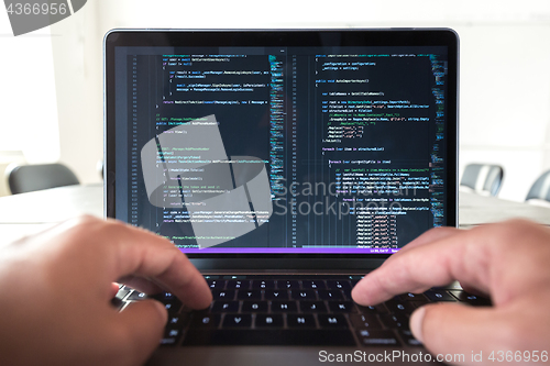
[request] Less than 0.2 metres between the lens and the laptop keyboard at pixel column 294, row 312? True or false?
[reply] False.
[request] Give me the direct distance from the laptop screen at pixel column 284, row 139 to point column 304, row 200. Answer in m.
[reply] 0.060 metres.
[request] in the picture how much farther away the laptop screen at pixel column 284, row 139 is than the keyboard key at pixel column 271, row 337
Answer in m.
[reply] 0.103 metres.
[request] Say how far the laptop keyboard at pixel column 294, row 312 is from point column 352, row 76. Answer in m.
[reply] 0.211 metres.
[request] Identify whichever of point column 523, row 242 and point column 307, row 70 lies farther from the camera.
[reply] Point column 307, row 70.
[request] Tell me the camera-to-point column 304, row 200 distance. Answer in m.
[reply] 0.330 metres.
